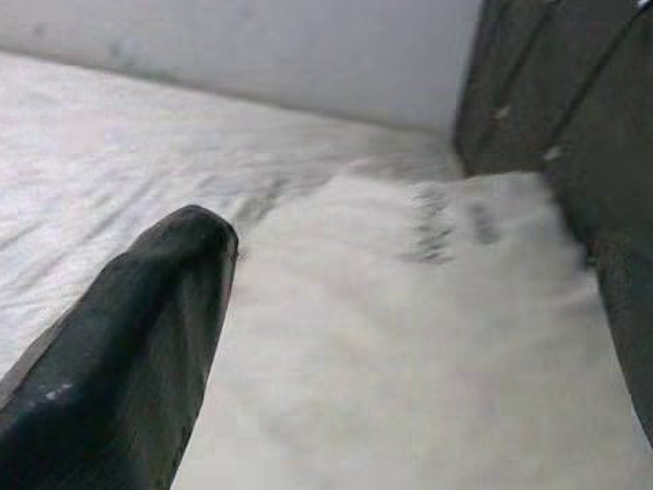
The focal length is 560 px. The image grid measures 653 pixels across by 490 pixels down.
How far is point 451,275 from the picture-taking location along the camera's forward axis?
34.1 cm

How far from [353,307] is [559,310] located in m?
0.124

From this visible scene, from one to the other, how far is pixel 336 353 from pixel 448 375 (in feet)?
0.193

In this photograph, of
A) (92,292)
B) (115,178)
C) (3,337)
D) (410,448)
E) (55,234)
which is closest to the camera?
(92,292)

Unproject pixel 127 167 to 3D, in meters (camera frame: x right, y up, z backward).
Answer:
(-0.297, 0.117, -0.857)

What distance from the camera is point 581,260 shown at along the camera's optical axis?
42.1cm

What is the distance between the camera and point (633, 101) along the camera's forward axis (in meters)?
0.436

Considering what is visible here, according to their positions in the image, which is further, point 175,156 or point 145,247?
point 175,156

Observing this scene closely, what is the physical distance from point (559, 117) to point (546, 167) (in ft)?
0.190

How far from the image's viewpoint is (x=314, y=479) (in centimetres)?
23.5

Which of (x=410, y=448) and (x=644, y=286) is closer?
(x=644, y=286)

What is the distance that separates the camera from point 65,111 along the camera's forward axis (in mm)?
1044

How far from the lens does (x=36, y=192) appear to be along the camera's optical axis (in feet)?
2.438

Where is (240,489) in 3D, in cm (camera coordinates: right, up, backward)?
(-3.3, -9.4, -22.3)

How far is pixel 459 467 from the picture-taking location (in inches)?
8.91

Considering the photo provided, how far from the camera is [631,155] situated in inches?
16.72

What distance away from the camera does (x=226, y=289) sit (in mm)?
103

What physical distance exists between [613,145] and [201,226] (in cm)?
46.2

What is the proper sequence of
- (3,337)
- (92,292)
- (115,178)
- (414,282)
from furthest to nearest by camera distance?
(115,178), (3,337), (414,282), (92,292)

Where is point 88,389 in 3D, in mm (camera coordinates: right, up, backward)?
(-24, -15, -59)

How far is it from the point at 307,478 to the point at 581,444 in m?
0.119

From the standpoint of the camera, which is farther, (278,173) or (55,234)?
(278,173)

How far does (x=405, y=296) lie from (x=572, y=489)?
5.57 inches
